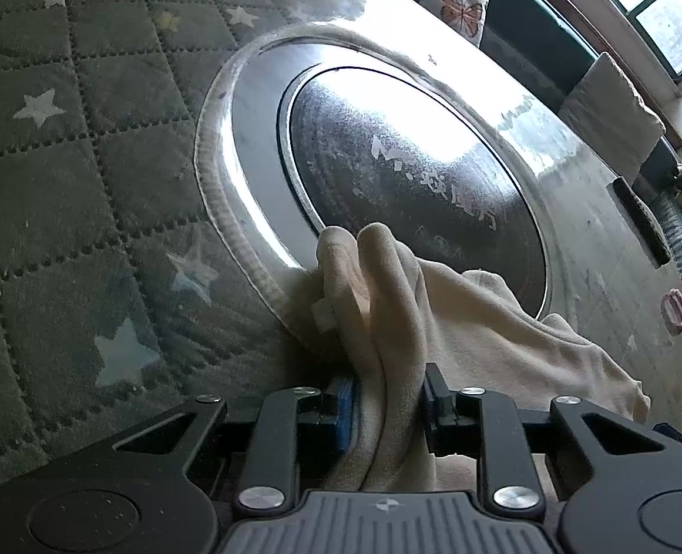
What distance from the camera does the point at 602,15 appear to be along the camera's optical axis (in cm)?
192.0

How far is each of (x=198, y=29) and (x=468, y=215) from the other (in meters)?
0.219

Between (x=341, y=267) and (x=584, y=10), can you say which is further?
(x=584, y=10)

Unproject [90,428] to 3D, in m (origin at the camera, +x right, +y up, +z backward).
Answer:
(-0.079, -0.047, -0.115)

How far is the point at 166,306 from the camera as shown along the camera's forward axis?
14.8 centimetres

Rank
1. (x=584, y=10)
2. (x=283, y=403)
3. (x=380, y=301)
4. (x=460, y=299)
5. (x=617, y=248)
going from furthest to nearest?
(x=584, y=10)
(x=617, y=248)
(x=460, y=299)
(x=380, y=301)
(x=283, y=403)

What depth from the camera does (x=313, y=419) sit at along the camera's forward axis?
0.100 m

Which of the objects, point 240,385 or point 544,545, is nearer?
point 544,545

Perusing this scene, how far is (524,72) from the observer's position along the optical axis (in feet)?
5.463

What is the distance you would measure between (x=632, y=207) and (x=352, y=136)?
55.4cm

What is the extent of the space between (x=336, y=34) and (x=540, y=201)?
0.236 m

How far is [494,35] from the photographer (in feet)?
5.122

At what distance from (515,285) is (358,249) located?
162mm

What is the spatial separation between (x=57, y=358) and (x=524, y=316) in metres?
0.210

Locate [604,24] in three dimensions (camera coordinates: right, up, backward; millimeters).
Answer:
(1556, 1545, -1963)

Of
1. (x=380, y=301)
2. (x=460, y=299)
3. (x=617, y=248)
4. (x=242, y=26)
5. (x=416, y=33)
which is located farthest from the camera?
(x=617, y=248)

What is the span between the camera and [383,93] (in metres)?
0.311

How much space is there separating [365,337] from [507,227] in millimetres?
220

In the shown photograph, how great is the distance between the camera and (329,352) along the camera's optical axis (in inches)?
6.74

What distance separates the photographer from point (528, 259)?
0.313 metres

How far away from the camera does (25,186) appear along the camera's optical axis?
0.133m

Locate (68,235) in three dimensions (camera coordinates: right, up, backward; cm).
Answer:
(-10.0, 1.4, -13.7)

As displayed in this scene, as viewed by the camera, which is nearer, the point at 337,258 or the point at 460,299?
the point at 337,258
